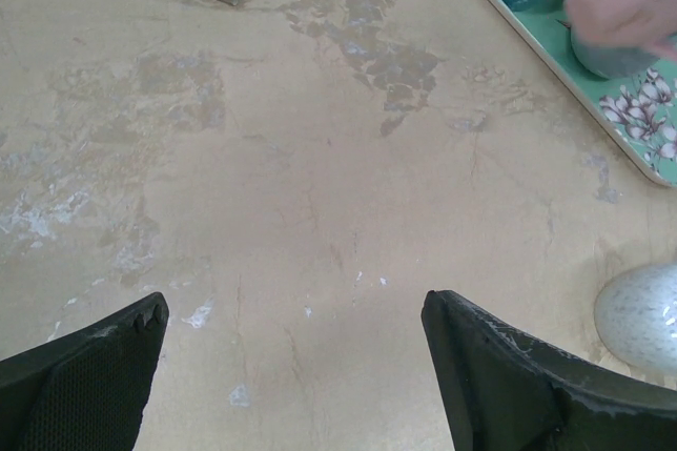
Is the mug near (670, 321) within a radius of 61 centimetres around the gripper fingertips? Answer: Yes.
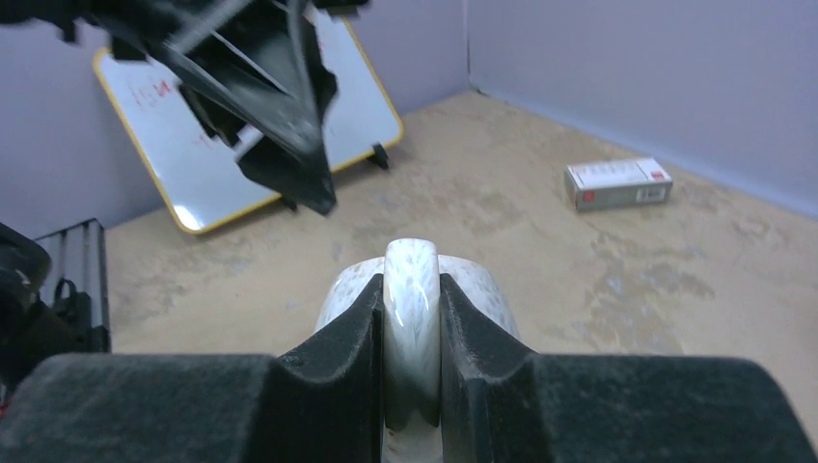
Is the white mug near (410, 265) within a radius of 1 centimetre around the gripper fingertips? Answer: No.
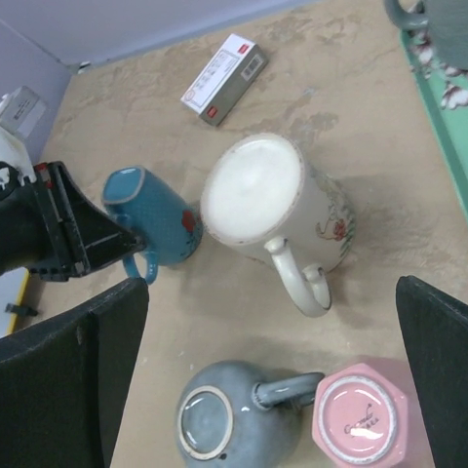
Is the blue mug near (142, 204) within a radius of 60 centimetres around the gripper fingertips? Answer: Yes.
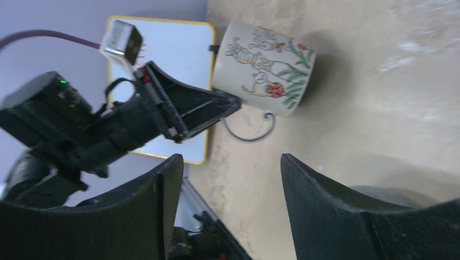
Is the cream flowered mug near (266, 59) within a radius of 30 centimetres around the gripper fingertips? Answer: Yes.
